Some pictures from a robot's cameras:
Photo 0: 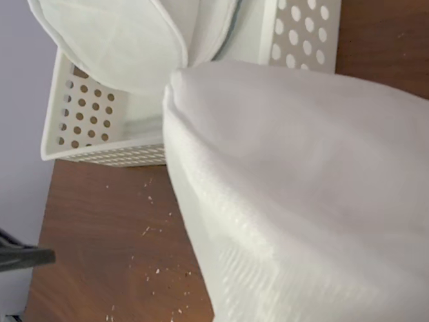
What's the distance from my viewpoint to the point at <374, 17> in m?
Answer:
0.294 m
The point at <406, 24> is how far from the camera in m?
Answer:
0.273 m
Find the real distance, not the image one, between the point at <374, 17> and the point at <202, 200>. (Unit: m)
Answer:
0.234 m
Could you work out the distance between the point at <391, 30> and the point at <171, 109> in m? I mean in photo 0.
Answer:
0.203 m
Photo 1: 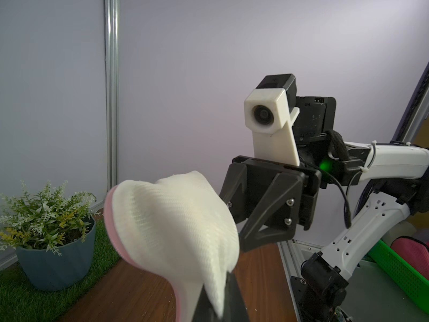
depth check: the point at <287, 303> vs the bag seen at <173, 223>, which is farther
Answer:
The point at <287, 303>
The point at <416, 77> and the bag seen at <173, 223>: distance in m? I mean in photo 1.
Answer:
0.782 m
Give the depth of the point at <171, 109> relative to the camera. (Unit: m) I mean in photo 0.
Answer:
0.144 m
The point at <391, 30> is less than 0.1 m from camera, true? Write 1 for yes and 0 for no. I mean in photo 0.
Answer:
0
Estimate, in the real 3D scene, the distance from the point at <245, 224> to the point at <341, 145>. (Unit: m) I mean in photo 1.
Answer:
0.202 m
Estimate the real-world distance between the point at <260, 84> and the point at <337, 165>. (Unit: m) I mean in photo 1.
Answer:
0.171 m
